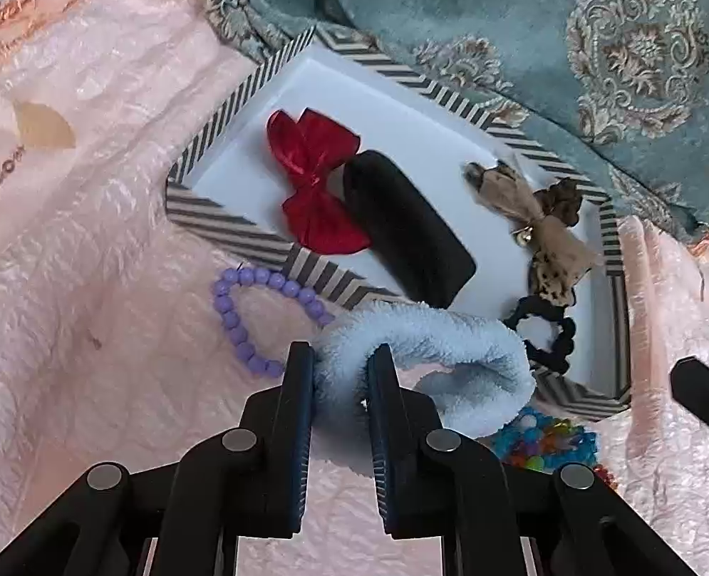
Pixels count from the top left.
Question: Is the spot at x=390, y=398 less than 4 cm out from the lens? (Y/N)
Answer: N

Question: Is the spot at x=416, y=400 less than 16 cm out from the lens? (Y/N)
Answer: Y

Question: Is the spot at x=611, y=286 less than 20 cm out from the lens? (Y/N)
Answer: N

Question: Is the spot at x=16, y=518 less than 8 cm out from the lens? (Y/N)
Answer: N

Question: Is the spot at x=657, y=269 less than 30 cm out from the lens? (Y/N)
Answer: N

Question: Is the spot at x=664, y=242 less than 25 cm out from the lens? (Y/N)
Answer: N

